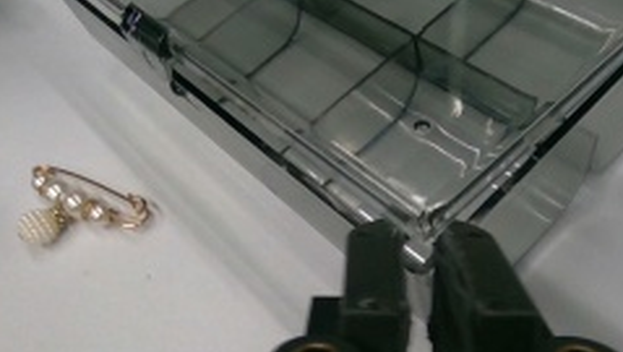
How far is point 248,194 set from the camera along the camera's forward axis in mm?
185

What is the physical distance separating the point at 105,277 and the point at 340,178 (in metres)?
0.10

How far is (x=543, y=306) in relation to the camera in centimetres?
14.0

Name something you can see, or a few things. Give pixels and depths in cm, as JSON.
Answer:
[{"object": "box lid", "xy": [418, 233], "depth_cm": 9.6}]

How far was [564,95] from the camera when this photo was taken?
0.388ft

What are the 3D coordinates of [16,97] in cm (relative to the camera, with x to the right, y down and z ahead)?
(-12.0, -3.1, 24.5)

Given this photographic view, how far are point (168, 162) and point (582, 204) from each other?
135 millimetres

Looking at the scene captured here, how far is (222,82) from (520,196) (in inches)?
2.91

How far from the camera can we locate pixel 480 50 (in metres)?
0.19

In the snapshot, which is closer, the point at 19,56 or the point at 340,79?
the point at 340,79

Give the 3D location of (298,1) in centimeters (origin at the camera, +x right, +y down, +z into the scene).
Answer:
(-0.4, -6.6, 22.1)

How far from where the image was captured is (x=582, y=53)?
180mm

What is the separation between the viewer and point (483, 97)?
0.17 m

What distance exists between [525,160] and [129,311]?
0.12m

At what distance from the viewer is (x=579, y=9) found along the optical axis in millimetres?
191

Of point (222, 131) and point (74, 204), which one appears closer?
point (222, 131)

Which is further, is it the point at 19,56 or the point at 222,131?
the point at 19,56

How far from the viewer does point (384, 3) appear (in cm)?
21.9
